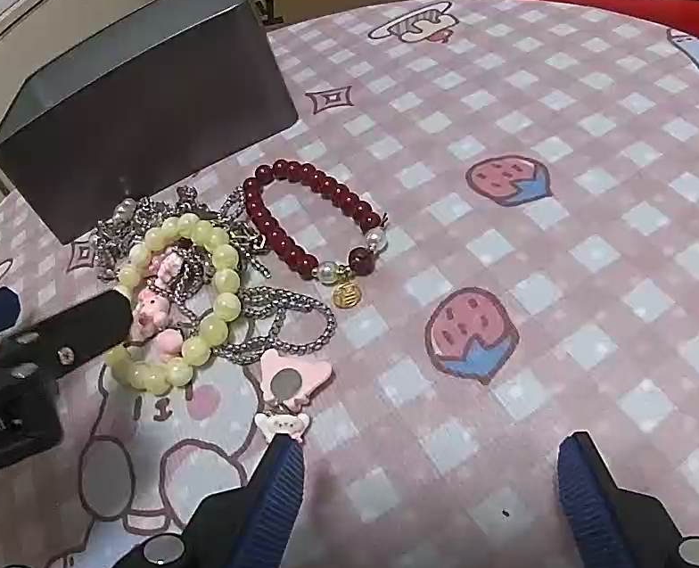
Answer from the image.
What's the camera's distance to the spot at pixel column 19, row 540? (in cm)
16.2
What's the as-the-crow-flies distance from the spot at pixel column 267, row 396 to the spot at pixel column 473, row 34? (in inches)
8.5
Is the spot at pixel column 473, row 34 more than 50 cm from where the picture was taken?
No
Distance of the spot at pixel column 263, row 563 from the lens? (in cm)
9.0
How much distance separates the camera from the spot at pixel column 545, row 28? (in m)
0.255
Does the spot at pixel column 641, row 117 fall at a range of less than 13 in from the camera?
Yes
